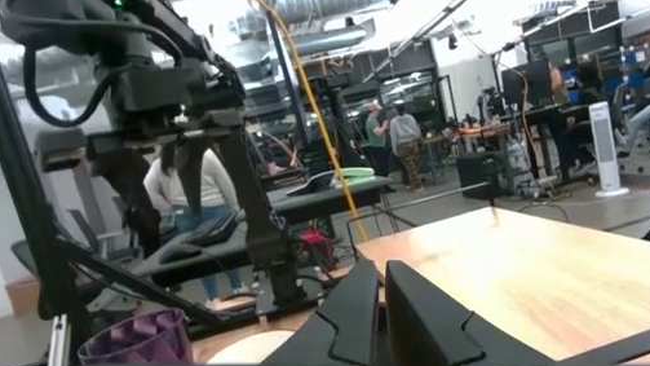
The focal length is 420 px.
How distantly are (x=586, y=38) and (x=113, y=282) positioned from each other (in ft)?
17.236

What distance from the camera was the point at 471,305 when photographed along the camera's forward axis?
288 mm

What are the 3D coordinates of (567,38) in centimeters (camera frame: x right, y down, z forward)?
(265.8, -157.9, 450.6)

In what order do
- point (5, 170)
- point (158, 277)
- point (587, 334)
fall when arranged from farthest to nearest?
point (158, 277) → point (5, 170) → point (587, 334)

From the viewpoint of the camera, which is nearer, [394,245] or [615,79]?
[394,245]

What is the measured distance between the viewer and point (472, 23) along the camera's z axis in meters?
4.626

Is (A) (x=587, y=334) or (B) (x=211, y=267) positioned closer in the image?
(A) (x=587, y=334)

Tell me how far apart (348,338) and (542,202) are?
404.4 cm

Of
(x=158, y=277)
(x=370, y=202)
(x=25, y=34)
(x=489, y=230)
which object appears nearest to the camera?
(x=25, y=34)

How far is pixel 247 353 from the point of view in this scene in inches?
14.48

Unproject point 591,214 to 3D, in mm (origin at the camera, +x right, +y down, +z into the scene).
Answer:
(2010, 233, 3042)

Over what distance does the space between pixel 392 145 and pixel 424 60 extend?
105.0 centimetres

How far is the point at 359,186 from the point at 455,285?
87.5 cm

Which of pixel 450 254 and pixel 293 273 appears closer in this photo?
pixel 450 254

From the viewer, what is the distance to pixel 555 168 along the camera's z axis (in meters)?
3.880

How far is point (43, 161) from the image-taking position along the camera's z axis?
376 millimetres

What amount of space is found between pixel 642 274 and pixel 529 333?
10.9cm

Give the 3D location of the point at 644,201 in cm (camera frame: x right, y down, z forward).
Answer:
(242.8, 13.6, 304.1)

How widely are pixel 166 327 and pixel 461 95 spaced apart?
4859 millimetres

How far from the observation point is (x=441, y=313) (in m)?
0.073

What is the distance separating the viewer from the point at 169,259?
115.3 centimetres

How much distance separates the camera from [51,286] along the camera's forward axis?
0.691 m

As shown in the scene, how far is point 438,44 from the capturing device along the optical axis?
4.752 meters
